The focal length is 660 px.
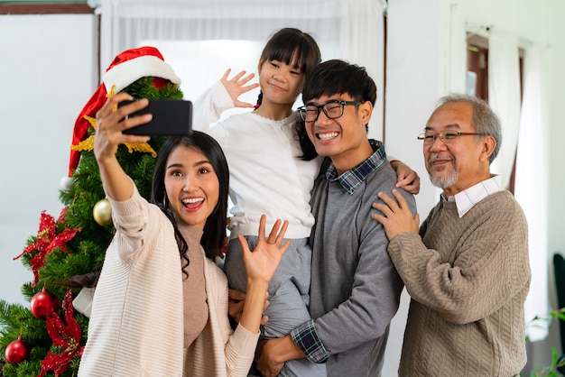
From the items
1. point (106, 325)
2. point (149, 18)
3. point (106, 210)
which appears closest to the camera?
point (106, 325)

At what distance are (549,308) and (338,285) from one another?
326 cm

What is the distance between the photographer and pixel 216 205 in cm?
176

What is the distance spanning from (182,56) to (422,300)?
294 cm

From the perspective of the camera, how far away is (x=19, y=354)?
199 centimetres

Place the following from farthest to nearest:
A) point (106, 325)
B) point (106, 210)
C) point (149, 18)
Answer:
point (149, 18) > point (106, 210) > point (106, 325)

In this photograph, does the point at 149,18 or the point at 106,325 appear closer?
the point at 106,325

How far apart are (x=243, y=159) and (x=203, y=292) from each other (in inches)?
18.8

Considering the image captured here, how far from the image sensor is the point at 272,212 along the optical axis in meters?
1.93

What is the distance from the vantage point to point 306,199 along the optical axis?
200cm

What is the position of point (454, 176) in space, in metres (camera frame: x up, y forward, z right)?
(0.03, 1.88, 0.49)

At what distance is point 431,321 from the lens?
186cm

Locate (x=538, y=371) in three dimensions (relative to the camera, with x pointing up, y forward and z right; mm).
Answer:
(-605, 2170, 847)

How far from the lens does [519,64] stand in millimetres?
4566

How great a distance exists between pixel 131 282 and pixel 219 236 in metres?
0.41

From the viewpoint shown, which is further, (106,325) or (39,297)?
(39,297)

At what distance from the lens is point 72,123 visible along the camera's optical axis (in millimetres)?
4258

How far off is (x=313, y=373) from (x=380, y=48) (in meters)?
2.68

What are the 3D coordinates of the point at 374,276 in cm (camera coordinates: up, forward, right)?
(-24, 178, 25)

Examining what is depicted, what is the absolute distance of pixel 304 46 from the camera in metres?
2.02

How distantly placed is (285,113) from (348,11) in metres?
2.20

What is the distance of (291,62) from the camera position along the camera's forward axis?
201 centimetres
